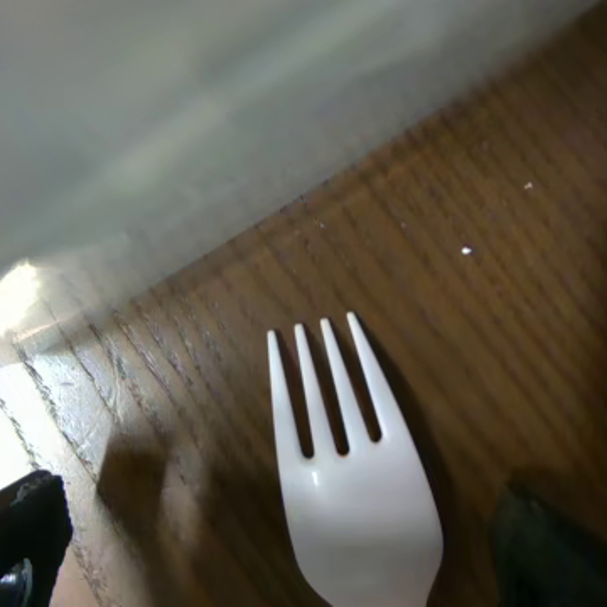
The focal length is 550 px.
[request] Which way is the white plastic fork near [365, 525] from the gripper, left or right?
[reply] Right.
